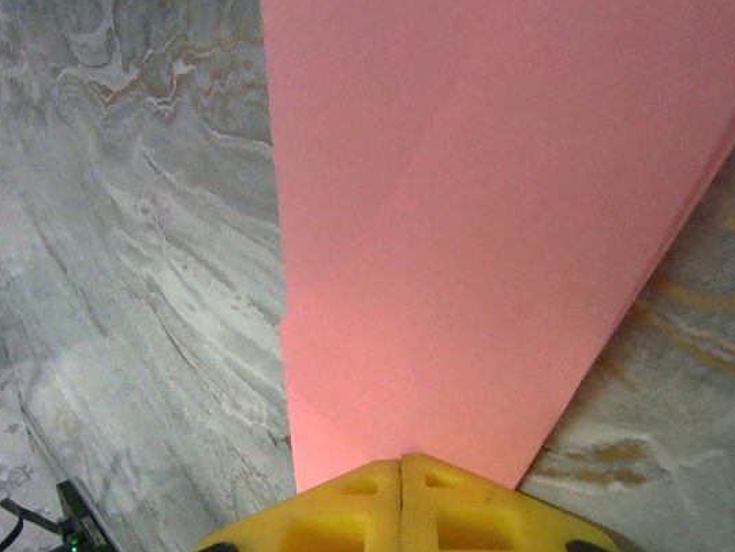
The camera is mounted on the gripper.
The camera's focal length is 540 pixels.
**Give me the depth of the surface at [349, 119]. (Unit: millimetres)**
It's 85 millimetres away.

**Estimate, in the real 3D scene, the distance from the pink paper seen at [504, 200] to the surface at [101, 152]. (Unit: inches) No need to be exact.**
That's roughly 6 inches.

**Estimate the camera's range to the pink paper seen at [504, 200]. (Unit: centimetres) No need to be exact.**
I'd estimate 7 centimetres.

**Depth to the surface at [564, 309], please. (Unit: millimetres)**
Somewhere near 63 millimetres.

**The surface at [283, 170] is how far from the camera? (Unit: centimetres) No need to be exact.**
It's about 10 centimetres away.

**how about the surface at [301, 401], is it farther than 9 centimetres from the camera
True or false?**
true

